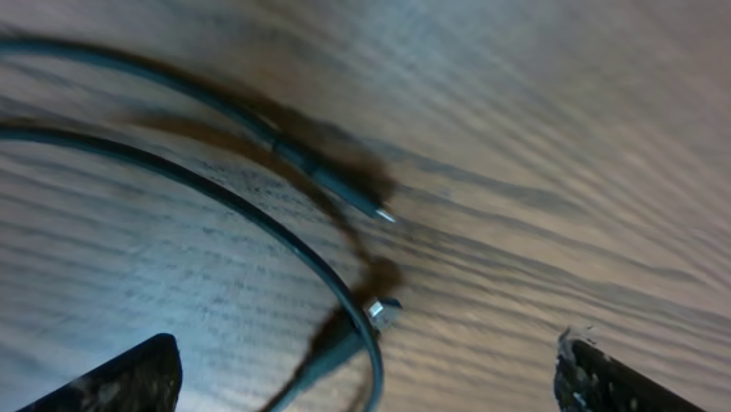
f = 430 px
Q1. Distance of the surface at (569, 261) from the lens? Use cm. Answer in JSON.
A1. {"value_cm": 15.6}

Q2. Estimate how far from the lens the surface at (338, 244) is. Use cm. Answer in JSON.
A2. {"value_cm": 13.8}

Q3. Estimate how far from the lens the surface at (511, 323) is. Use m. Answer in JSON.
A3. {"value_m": 0.163}

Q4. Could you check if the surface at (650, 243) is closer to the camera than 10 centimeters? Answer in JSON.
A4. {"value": false}

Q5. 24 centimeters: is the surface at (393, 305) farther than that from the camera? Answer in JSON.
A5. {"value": false}

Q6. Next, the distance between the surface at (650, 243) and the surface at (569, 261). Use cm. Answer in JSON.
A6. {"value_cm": 3.4}

